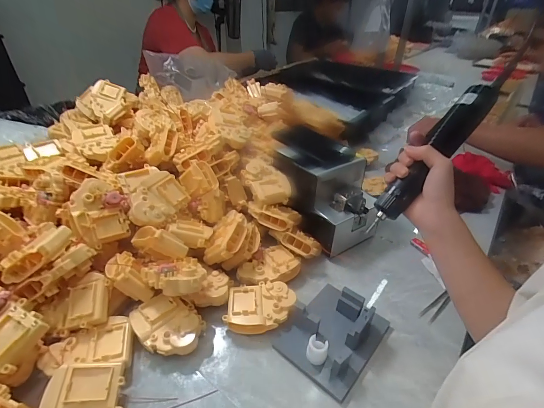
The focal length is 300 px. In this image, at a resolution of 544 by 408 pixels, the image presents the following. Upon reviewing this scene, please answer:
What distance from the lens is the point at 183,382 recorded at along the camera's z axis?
36.8 cm

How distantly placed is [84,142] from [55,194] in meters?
0.153

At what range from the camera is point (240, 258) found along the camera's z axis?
48.0cm

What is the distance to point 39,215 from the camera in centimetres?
49.9

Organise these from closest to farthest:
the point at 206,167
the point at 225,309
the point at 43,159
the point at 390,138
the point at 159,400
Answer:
1. the point at 159,400
2. the point at 225,309
3. the point at 206,167
4. the point at 43,159
5. the point at 390,138

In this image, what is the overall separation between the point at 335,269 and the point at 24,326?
0.426 metres

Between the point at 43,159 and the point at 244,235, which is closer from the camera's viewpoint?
the point at 244,235

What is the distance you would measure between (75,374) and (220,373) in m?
0.159

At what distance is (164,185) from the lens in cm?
49.2

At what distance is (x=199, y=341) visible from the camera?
410mm

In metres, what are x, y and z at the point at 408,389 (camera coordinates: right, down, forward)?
(0.169, 0.229, 0.361)

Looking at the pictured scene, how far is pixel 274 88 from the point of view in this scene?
733 mm

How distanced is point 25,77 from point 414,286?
2.280 metres

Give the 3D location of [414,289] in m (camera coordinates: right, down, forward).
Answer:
(0.234, 0.141, 0.487)

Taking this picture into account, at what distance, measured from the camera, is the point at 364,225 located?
1.798ft

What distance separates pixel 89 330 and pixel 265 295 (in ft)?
0.764

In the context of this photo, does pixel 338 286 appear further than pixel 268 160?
No

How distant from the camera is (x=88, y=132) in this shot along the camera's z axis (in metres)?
0.615

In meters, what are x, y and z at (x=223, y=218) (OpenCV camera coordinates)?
(-0.081, 0.026, 0.512)

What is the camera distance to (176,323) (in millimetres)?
391

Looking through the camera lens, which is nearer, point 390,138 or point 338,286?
point 338,286

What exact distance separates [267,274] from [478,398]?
314 mm

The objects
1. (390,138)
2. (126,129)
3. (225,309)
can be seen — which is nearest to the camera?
(225,309)
